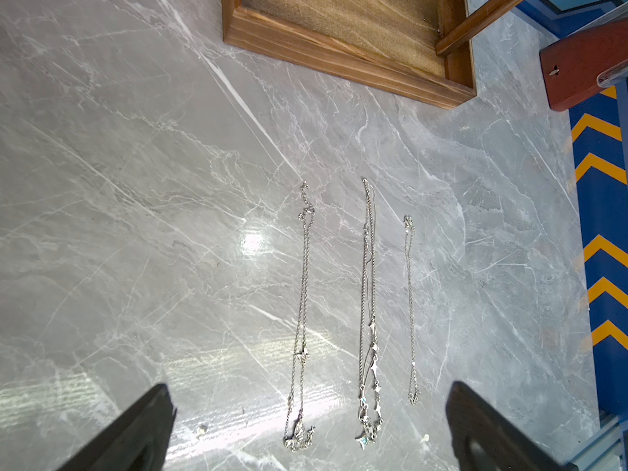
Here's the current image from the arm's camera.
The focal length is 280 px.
Is pixel 340,381 located more distant from the camera compared to pixel 58,303? Format: JSON
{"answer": true}
What is the true 3D distance from pixel 414,126 to pixel 517,285, in millimetres? Format: JSON
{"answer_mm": 282}
For the log: distance between pixel 482,318 and pixel 58,303, in millimetres? Format: JSON
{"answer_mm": 443}
Which one's nearer, pixel 245,338 or pixel 482,318? Format: JSON
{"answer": "pixel 245,338"}
